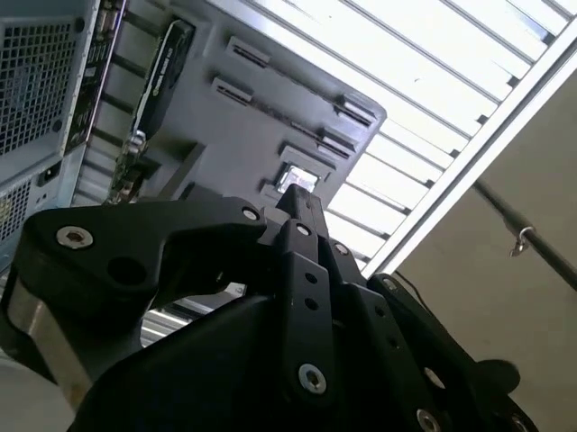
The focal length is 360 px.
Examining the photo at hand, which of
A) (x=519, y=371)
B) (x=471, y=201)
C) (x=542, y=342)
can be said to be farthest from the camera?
(x=519, y=371)

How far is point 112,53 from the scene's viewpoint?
32.1 cm

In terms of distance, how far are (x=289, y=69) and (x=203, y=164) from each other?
0.129m

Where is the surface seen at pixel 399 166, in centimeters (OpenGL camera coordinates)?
(11.8, 5.1, -37.6)

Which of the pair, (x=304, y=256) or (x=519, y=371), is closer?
(x=304, y=256)

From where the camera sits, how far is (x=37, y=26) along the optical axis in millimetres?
208

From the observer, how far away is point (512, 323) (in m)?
1.631

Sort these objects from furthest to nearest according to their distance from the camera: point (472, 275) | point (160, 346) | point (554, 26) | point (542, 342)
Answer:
point (542, 342) → point (472, 275) → point (554, 26) → point (160, 346)

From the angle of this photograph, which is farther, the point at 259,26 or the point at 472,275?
the point at 472,275

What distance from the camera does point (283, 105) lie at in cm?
33.6

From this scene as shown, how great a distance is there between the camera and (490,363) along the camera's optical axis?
177.5cm

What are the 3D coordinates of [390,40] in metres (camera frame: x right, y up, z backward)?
(0.091, 0.156, -0.313)

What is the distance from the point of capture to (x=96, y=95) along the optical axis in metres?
0.326

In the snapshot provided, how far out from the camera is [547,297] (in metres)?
1.548

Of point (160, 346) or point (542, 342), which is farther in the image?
point (542, 342)

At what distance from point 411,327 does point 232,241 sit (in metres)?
0.057

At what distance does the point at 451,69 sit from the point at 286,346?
1.109 feet

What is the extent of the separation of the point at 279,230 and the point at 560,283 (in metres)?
1.835

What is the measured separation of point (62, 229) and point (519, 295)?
184.7cm

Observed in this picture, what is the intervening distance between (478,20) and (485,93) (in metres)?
0.065

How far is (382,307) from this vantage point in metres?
0.095

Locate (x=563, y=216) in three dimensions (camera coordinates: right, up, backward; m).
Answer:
(1.000, -0.004, -1.278)

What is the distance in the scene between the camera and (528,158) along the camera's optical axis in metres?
1.162
